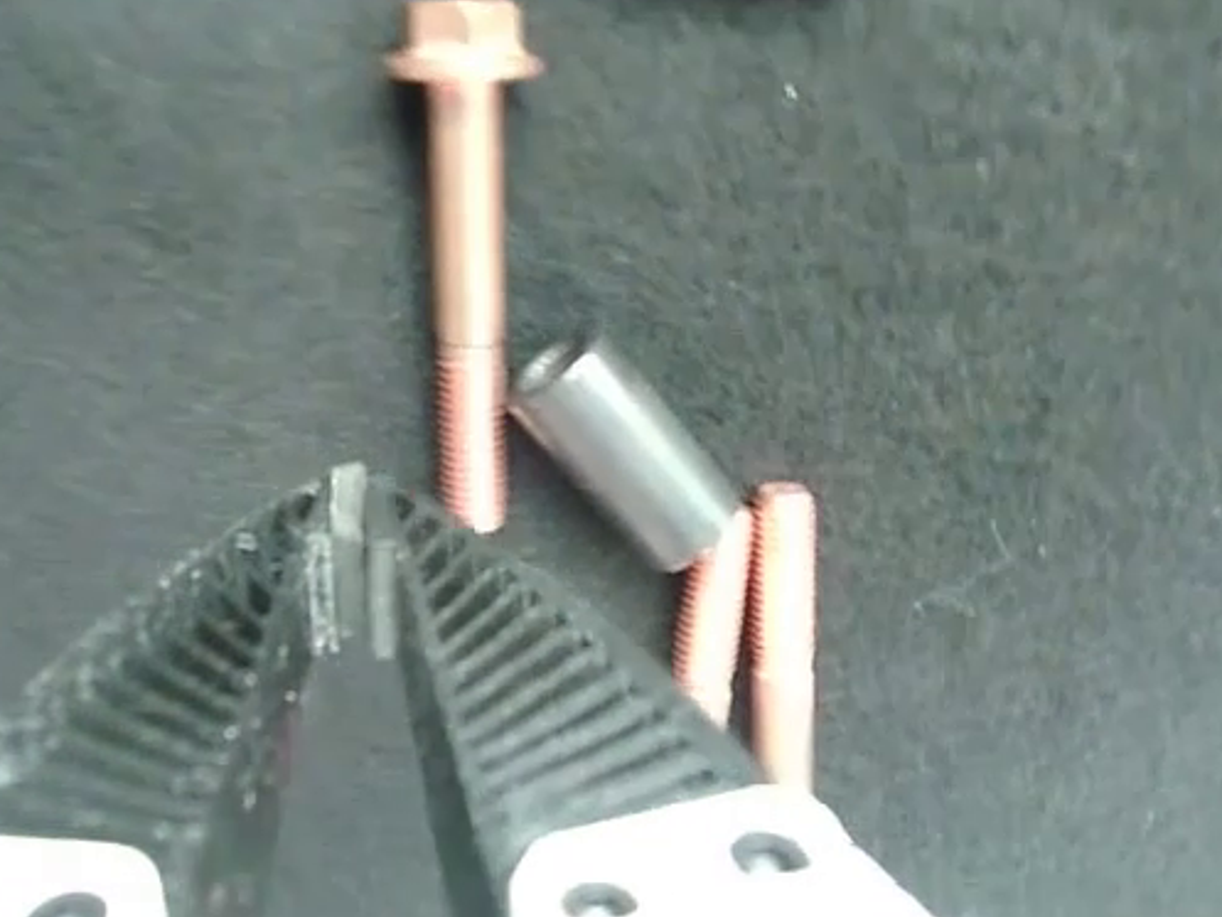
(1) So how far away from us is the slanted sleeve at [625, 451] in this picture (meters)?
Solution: It's roughly 0.150 meters from the lens.
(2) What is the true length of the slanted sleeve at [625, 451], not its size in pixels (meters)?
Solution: Probably 0.036 meters.
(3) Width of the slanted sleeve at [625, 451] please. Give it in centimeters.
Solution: 1.7 centimeters, roughly.
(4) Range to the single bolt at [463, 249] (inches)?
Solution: About 5.8 inches.
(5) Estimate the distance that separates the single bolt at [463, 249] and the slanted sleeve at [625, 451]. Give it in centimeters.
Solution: It's about 3.5 centimeters.
